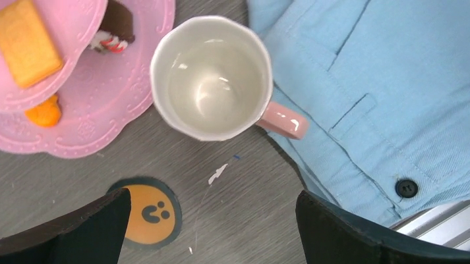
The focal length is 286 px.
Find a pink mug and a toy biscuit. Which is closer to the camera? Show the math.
Pink mug: at (211, 77), depth ~ 28.5 cm
Toy biscuit: at (25, 41), depth ~ 19.1 cm
Depths: 19.1 < 28.5
Closer to the camera: toy biscuit
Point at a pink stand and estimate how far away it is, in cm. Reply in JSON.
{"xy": [125, 92], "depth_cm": 30.1}
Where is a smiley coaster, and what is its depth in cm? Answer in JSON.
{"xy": [148, 214], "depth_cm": 31.4}
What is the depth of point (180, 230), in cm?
31.4
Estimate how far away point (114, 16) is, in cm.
26.2
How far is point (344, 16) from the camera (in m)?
0.25
